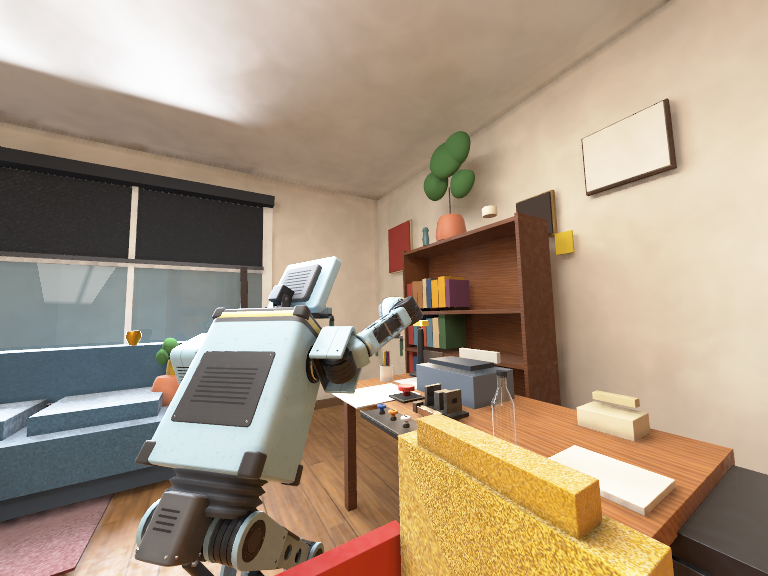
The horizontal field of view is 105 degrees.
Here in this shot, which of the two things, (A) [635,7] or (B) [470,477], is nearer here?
(B) [470,477]

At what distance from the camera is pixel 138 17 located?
1.73 metres

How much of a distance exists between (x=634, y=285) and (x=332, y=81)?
99.91 inches

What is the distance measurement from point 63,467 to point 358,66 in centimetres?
330.3

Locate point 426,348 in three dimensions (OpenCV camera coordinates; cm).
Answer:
(40.2, 57.3, 276.4)

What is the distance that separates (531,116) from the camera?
2.42m

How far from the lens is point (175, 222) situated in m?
3.17

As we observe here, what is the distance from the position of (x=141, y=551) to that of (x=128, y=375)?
267.8cm

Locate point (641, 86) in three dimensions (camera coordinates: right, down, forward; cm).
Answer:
(159.2, -124.6, 180.6)

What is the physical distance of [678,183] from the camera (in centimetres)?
165.2

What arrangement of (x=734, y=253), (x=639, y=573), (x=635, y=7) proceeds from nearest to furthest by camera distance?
1. (x=639, y=573)
2. (x=734, y=253)
3. (x=635, y=7)

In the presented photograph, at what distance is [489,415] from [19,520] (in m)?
2.85

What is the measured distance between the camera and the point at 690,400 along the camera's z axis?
1.59m

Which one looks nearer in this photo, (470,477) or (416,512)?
(470,477)

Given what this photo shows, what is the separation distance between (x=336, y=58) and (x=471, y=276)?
1.95 m

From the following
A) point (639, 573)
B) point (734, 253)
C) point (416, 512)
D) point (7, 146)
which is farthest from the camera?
point (7, 146)

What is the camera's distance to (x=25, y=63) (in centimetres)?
202.6

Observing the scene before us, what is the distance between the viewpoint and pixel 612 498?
2.267 ft

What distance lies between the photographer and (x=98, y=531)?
5.536ft

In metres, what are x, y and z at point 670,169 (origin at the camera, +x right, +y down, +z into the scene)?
(1.626, -0.673, 1.658)

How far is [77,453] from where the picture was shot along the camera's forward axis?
1.88 metres

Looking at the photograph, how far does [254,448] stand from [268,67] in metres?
2.48
